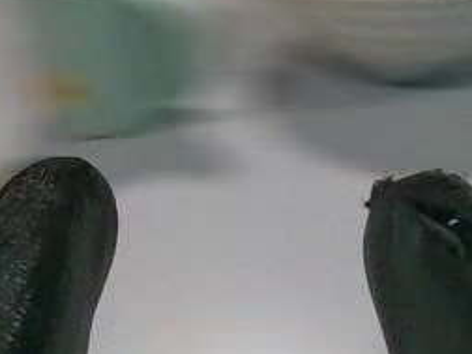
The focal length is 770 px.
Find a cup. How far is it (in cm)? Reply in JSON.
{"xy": [107, 15], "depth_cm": 31.1}
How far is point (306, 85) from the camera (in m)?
0.365
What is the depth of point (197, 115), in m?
0.358
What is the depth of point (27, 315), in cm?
6.6
